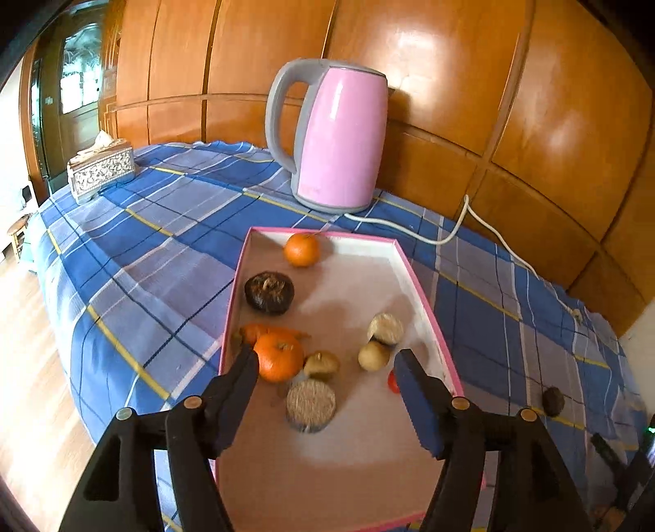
required jaw opening for the dark round fruit at (269,290): 47 millimeters
camera proximity the pink kettle at (333,167) vs the pink-rimmed tray at (362,473): The pink-rimmed tray
the dark round fruit at (269,290) depth: 222 millimeters
